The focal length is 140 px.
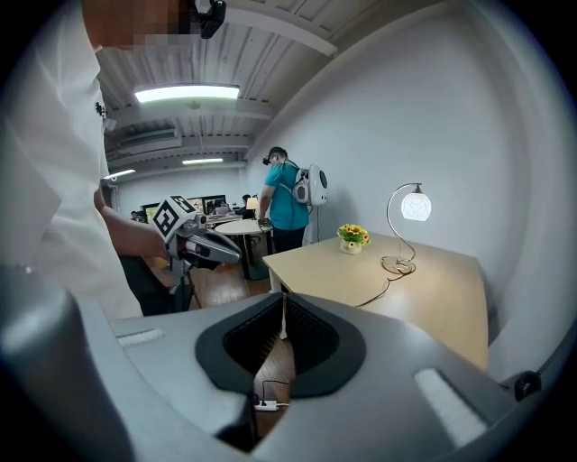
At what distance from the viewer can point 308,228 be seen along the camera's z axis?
1886 mm

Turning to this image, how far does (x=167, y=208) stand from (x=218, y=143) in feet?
12.678

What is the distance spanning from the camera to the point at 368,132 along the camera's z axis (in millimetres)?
908

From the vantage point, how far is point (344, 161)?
119.3cm

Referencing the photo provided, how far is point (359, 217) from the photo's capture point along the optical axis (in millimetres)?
1176

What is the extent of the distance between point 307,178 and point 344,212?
0.514m

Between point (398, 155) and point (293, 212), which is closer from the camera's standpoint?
point (398, 155)

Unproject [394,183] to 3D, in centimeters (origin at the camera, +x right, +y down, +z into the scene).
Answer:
(78.5, -33.1, 84.2)

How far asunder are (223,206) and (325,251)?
3.190 metres

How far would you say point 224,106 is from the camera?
5.334ft

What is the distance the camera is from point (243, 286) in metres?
1.541

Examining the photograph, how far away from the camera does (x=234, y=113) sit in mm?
1755

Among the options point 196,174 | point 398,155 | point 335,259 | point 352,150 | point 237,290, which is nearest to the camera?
point 335,259

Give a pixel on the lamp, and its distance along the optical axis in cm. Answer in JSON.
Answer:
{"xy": [415, 207], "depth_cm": 41.6}

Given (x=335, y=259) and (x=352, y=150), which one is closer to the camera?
(x=335, y=259)

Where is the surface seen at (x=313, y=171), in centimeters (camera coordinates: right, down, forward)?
(21.0, -48.7, 112.3)

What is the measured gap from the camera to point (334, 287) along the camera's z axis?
472 mm

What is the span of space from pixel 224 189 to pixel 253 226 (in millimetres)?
3797

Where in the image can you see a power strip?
[266,405]
